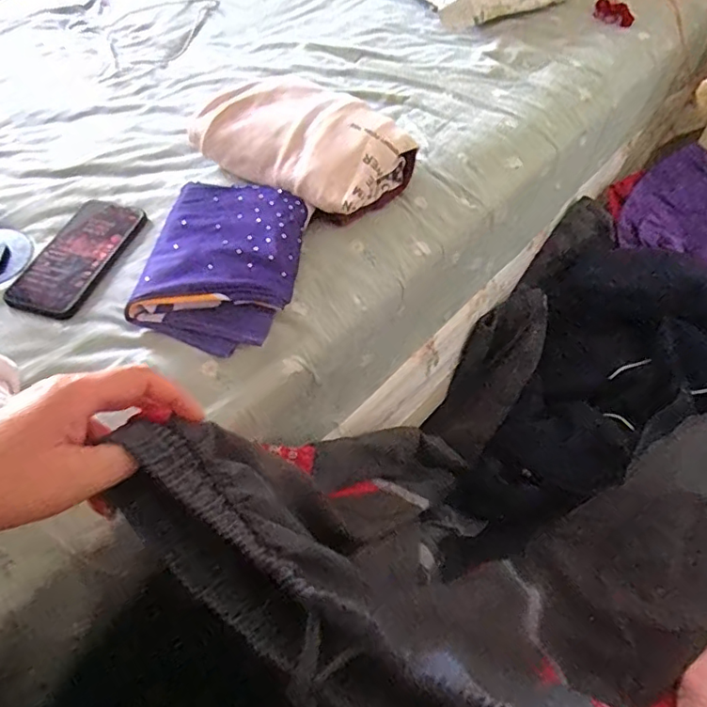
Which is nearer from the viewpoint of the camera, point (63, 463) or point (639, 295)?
point (63, 463)

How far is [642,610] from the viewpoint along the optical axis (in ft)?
2.25

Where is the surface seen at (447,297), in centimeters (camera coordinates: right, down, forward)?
(12.9, -7.6, 75.0)

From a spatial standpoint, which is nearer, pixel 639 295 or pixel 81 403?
pixel 81 403

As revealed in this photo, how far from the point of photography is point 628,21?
962 millimetres

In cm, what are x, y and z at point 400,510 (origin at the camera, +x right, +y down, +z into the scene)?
(5.9, 19.6, 68.5)

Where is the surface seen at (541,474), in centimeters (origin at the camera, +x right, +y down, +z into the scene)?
(26.7, 17.2, 78.5)

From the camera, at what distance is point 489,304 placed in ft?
2.79

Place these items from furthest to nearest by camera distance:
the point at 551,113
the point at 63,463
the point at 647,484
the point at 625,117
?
the point at 625,117 → the point at 551,113 → the point at 647,484 → the point at 63,463

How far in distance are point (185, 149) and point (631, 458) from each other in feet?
2.37

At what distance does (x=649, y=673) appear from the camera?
0.66 m

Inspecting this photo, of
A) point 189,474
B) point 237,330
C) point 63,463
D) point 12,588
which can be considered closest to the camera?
point 63,463

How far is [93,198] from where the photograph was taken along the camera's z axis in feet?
2.17

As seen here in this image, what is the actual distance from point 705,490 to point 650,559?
0.387 ft

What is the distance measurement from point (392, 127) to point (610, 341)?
0.47m

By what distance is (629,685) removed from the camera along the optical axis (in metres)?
0.66

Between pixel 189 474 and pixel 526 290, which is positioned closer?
pixel 189 474

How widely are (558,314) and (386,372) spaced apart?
337 mm

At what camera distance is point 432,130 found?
30.22 inches

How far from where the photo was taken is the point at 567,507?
75.1 centimetres

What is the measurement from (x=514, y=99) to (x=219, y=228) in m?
0.52

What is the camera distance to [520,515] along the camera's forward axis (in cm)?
77.0

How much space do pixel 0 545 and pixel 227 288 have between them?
0.924ft
